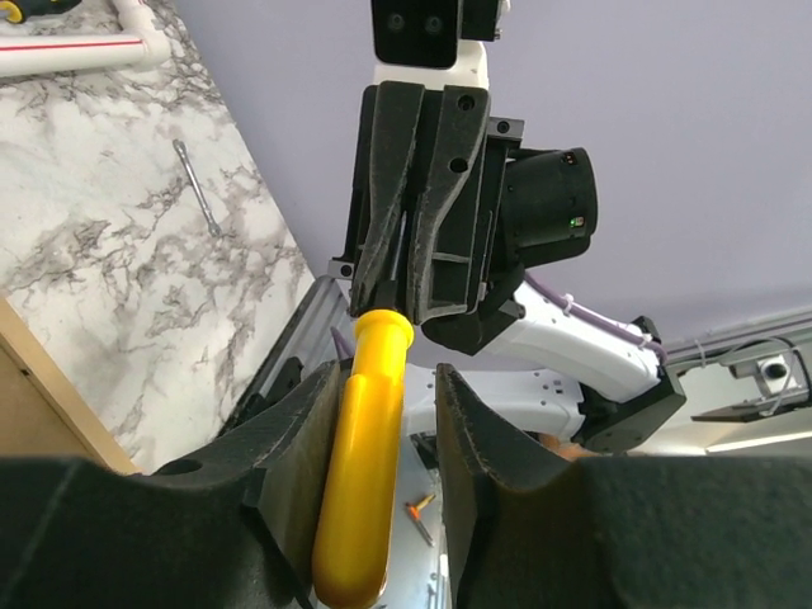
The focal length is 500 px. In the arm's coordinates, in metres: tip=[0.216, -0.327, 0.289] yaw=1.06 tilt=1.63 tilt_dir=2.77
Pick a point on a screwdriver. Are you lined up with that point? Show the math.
Screwdriver: pixel (350, 548)
Going straight down, the gripper lands at: (387, 373)
Gap right in the picture ≈ -0.011 m
Gap up in the picture ≈ -0.056 m
Picture right, in the arm's axes = (cos(yaw), sin(yaw)) = (cos(1.06), sin(1.06)) = (0.489, 0.872)
Picture up, in the arm's axes = (-sin(yaw), cos(yaw)) = (-0.872, 0.489)
Move = gap right * picture right + gap up * picture up = -0.011 * (0.489, 0.872) + (-0.056) * (-0.872, 0.489) = (0.043, -0.037) m
New position = tip + move = (0.216, -0.327) + (0.043, -0.037) = (0.259, -0.364) m
Distance to move = sqrt(0.043^2 + (-0.037)^2) = 0.057 m
Lined up (within 0.02 m)? 0.057 >= 0.02, so no
